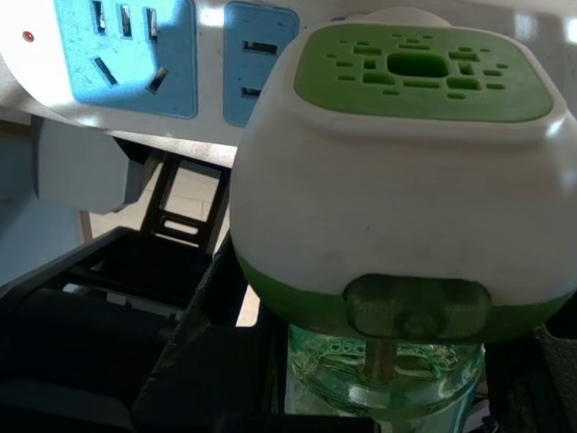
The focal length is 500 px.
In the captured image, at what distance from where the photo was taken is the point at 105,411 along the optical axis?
0.379m

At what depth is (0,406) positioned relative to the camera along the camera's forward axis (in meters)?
0.360

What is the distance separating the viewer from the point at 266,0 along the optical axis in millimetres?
141

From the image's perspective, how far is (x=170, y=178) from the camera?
867 mm

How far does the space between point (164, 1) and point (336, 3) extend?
0.164 ft

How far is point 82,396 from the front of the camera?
389 millimetres

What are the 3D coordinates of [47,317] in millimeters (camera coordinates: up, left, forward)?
(-81, 193, 428)

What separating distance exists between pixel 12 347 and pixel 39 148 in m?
0.632

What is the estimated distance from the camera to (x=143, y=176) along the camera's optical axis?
0.995m

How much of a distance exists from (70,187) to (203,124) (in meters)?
0.935

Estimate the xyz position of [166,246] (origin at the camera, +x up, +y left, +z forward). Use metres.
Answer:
(-0.043, 0.180, 0.769)

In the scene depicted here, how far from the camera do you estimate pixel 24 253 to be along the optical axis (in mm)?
1160

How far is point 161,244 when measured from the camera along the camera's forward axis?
0.769m

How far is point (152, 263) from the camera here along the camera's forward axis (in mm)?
721

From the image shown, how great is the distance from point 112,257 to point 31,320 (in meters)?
0.275

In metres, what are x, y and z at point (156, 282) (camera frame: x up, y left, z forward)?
(-0.085, 0.170, 0.677)
